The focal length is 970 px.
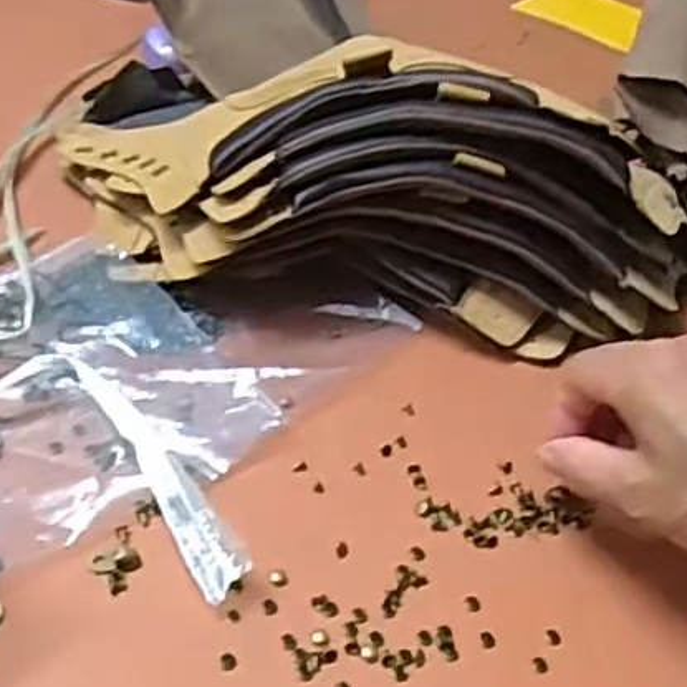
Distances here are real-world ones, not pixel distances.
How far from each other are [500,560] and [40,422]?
0.190 meters

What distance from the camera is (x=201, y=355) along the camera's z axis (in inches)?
16.52

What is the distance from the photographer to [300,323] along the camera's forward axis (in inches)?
17.70

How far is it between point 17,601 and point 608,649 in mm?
206

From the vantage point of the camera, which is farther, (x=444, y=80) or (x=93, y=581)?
(x=444, y=80)

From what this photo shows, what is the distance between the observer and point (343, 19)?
0.621 metres

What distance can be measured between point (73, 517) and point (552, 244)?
9.27 inches

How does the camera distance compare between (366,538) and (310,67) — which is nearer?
(366,538)

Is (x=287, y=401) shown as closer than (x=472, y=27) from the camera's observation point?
Yes

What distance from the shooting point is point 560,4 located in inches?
29.34

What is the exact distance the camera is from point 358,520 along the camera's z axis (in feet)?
1.207

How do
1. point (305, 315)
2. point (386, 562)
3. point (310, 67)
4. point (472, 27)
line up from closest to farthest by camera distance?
point (386, 562) < point (305, 315) < point (310, 67) < point (472, 27)

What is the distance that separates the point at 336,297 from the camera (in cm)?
46.6

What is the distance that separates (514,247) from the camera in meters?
0.438

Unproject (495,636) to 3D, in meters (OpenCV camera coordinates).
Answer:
(0.054, 0.103, 0.337)

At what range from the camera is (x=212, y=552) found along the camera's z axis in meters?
0.337

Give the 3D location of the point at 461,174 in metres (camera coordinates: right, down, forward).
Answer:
(0.052, -0.074, 0.427)

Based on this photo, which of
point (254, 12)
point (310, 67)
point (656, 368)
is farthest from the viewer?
point (254, 12)

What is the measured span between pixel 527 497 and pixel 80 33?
50.5cm

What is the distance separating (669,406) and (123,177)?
298mm

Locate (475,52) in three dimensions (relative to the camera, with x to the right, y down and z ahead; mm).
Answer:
(91, -199, 671)

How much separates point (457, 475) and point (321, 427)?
59mm

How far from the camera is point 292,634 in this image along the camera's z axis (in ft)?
1.076
